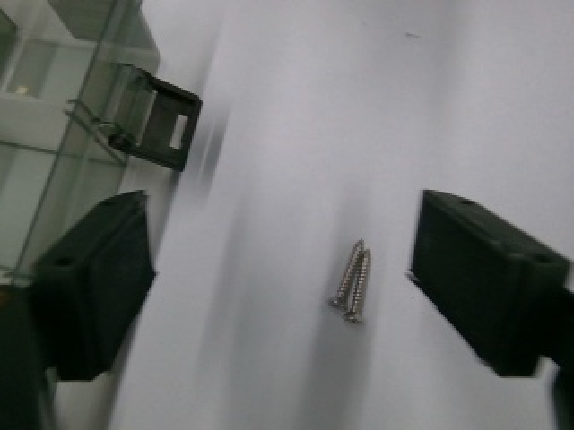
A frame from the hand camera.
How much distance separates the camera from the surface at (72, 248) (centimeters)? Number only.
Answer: 6.5
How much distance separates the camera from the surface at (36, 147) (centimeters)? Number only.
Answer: 14.2
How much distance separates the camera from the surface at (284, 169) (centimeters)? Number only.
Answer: 14.2
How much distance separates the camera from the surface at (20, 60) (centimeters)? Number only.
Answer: 15.1
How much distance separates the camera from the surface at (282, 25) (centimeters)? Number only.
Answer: 15.7
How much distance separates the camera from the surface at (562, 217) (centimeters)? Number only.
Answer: 13.9
